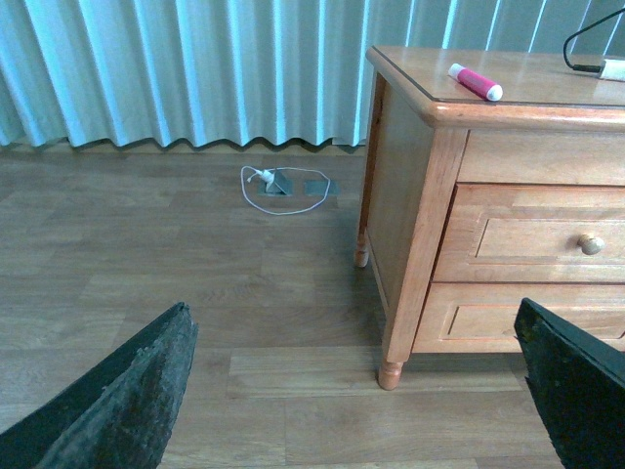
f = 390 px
Looking at the point at 477,23 and the point at 321,349, what sits nearer the lens is the point at 321,349.
The z-distance from the camera to the point at 271,36 is 4.6 feet.
Measured from the camera, the point at 258,65 sits behind the point at 161,255 by 1.4 feet.
The point at 153,14 lies at a distance from the point at 79,275 of about 3.2 feet.
Straight-line distance, the point at 321,349 to the point at 271,36: 3.8 feet.
